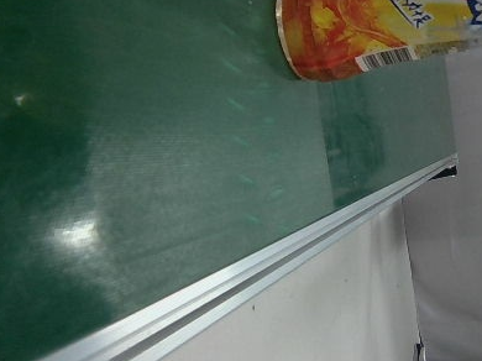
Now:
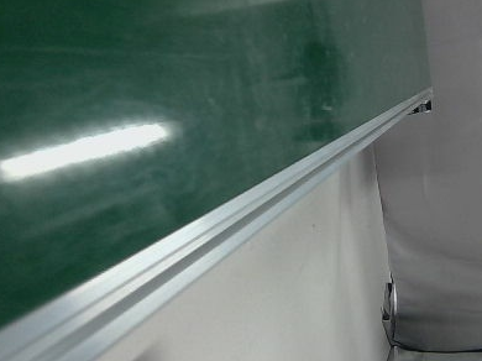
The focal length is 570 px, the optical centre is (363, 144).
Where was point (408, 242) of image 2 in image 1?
[435, 303]
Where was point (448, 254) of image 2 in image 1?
[474, 315]
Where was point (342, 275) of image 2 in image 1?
[372, 331]
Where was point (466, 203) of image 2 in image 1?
out of view
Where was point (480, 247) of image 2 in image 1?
out of view
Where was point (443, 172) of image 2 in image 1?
[469, 234]
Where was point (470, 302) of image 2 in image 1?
out of view
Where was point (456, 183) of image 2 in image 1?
out of view
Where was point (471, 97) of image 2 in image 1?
out of view
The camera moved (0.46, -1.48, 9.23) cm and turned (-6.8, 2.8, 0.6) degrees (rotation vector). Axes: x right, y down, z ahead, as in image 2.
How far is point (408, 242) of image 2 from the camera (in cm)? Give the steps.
Same point in image 1: (435, 303)
Lens distortion: small
Corrected for the turn = (435, 303) rotated by (6.8, -2.8, -0.6) degrees = (407, 231)
Disparity in y = 231 - 242 = -11 px
Pixels from centre = 231 - 144 = 87 px
Depth = (focal length × move down - pixels from centre × move ahead) / disparity = (570 × (-1.48) - 87 × 9.23) / (-11) = (-843.6 - 803.01) / (-11) = -1646.61 / (-11) = 149.7 cm
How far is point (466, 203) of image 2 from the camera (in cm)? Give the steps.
Same point in image 1: out of view, so can't triangulate
Depth ≈ 146.6 cm
